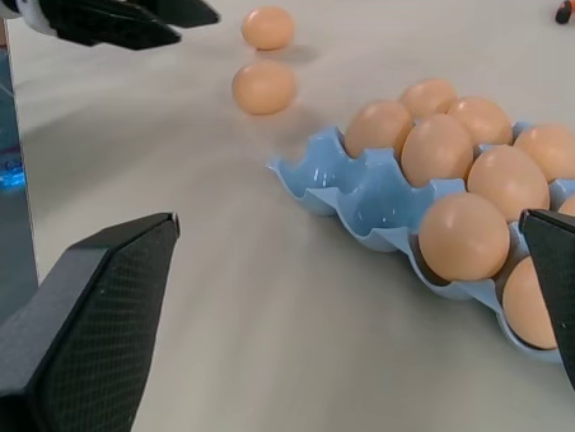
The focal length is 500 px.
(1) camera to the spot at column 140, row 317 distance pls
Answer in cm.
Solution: 8.5 centimetres
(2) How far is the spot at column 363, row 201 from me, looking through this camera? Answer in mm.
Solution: 277 millimetres
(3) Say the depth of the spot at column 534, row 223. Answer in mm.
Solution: 96 millimetres
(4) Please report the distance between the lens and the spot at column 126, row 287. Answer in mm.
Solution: 79 millimetres
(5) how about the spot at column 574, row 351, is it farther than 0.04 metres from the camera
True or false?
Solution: True
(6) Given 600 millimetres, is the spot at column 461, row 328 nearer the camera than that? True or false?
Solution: True
